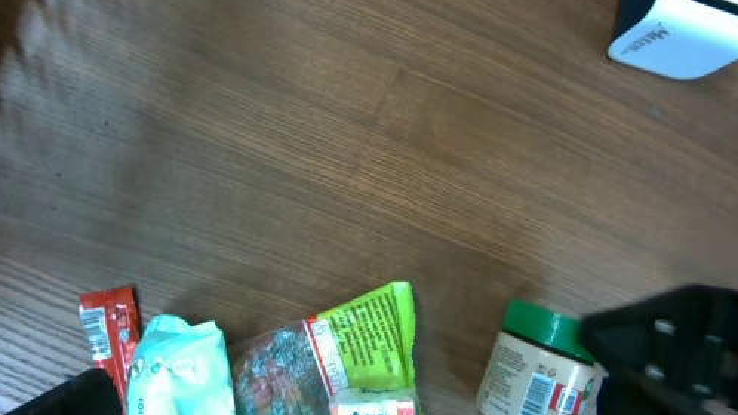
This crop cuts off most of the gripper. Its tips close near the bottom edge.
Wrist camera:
<question>Robot, how far forward along the gripper's axis is the red stick packet at [108, 306] from your fingertips, in cm? Format: JSON</question>
<answer>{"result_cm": 18}</answer>
<question>Is the red stick packet at [108, 306] left or right of the robot hand? Format: JSON</question>
<answer>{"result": "left"}</answer>
